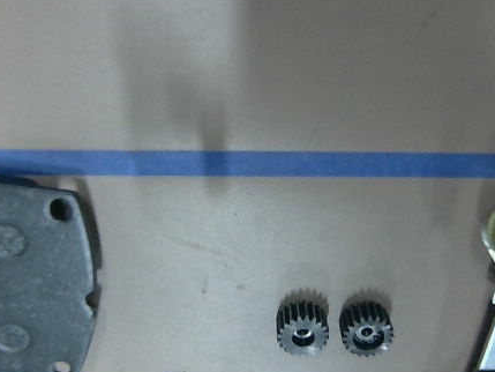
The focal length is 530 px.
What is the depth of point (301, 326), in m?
0.217
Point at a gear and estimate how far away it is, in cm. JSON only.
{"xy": [366, 325], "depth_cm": 21.8}
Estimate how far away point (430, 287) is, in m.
0.223
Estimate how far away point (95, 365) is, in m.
0.233
